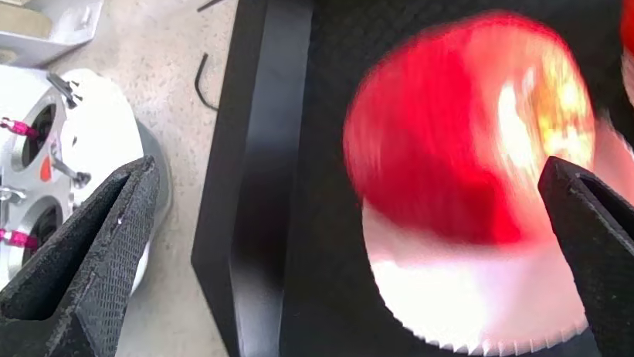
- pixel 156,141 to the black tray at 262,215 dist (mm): 138
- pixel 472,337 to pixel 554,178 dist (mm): 87
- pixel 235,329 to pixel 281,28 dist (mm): 177
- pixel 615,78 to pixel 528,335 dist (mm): 114
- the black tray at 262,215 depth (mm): 254
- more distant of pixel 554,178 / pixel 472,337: pixel 472,337
